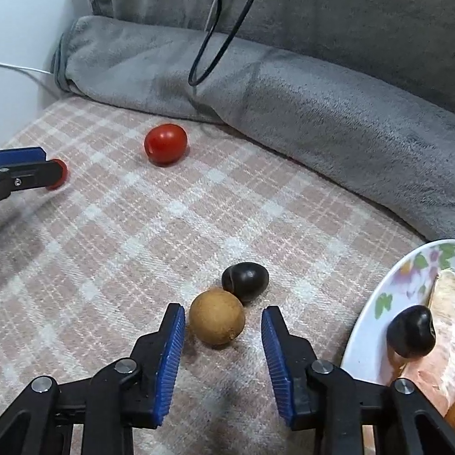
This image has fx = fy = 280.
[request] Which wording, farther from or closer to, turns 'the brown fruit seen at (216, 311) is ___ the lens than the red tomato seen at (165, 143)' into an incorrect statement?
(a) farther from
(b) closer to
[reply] a
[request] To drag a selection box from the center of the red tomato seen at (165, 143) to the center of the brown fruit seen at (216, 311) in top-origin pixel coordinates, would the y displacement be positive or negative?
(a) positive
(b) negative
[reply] a
